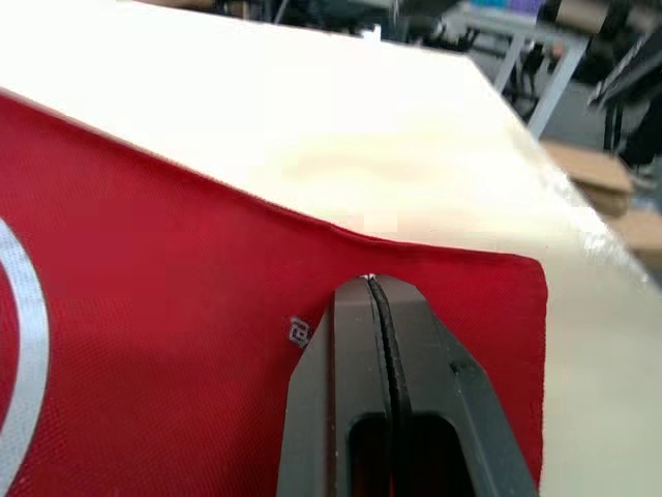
Question: Please tell me the depth of pixel (462, 287) as seen from the camera. Use a full sentence.
Answer: Pixel (462, 287) has a depth from the camera of 10.6 cm.

Question: Can you tell how far pixel (12, 313) is from the camera? Use a full sentence.
Answer: The distance between the lens and pixel (12, 313) is 8.7 cm.

Question: Check whether pixel (536, 293) lies at a greater depth than pixel (383, 320). Return a boolean.
Answer: True

Question: So how far is pixel (177, 333) from pixel (120, 427)? Use a full sentence.
Answer: Measured in 3D, the distance from pixel (177, 333) to pixel (120, 427) is 2.1 cm.

Question: What is the depth value of pixel (120, 427)? Use a full sentence.
Answer: Measured from the camera, pixel (120, 427) is 8.0 cm away.

Question: distance camera pixel (177, 333)
Use a full sentence.
Answer: The range from the camera to pixel (177, 333) is 9.0 cm.

Question: Camera distance of pixel (138, 335)? Use a full sentence.
Answer: The distance from the camera to pixel (138, 335) is 8.7 cm.

Question: Distance, pixel (383, 320) to pixel (536, 293)? Use a full sentence.
Answer: Measured in 3D, the distance from pixel (383, 320) to pixel (536, 293) is 5.8 cm.

